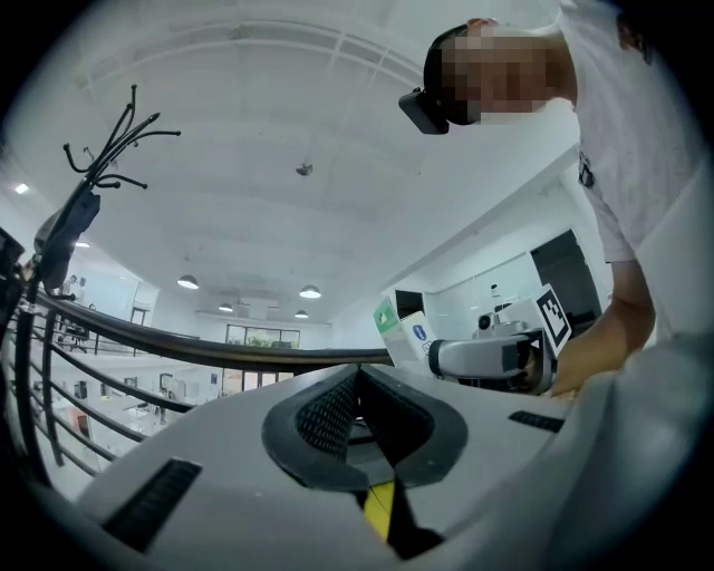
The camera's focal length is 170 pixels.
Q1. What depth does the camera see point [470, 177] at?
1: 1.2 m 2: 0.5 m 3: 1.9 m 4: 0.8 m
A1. 3

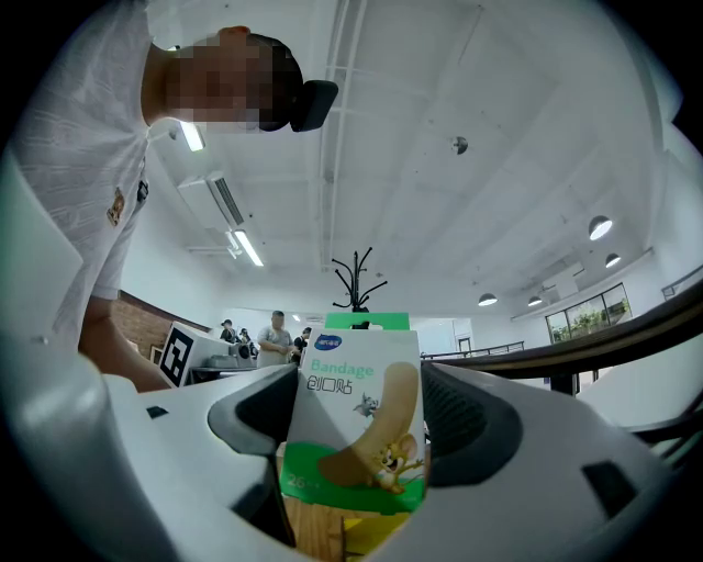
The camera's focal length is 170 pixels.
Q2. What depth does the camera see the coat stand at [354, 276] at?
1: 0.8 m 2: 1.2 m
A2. 2

